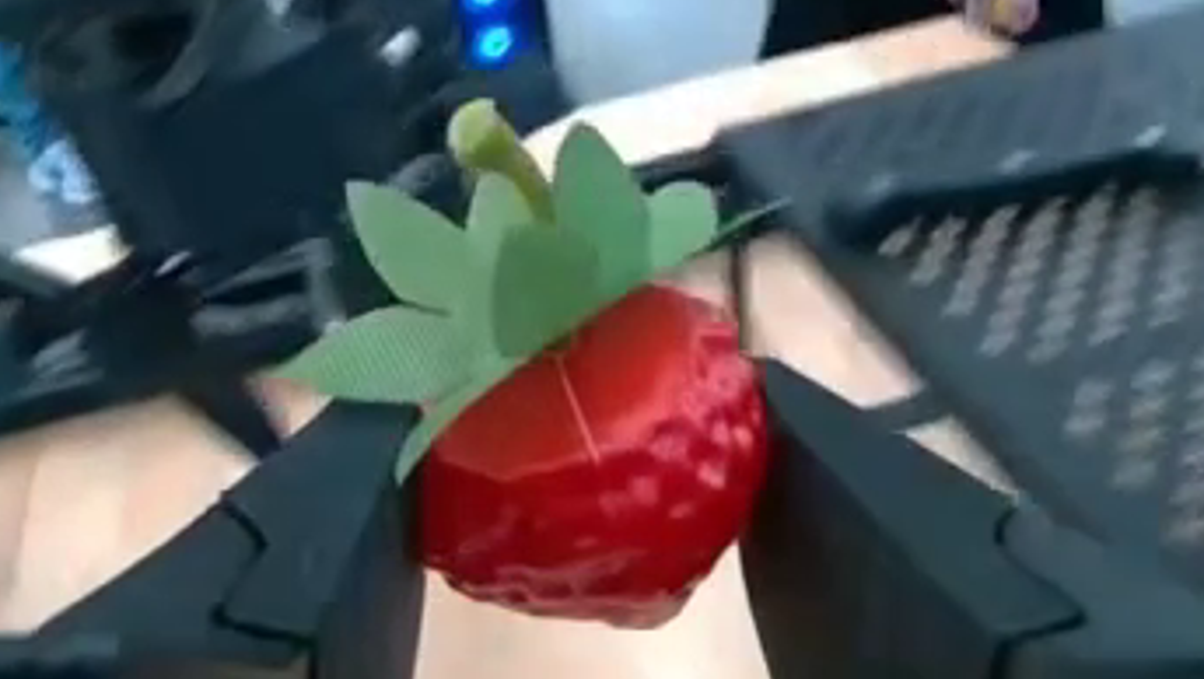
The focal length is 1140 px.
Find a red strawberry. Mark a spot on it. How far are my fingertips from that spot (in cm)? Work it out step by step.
Where the fingertips would meet: pixel (591, 413), depth ≈ 10.9 cm
Red strawberry: pixel (593, 470), depth ≈ 8.7 cm
Ahead = object depth − fingertip depth = 8.7 − 10.9 = -2.2 cm
Right of the fingertips ≈ -0.2 cm
Down from the fingertips ≈ 0.1 cm
Total distance = √(ahead² + right² + down²) = √((-2.2)² + (-0.2)² + 0.1²) = 2.2 cm
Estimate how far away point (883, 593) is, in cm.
7.3
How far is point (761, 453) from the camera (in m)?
0.092
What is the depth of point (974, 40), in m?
0.748
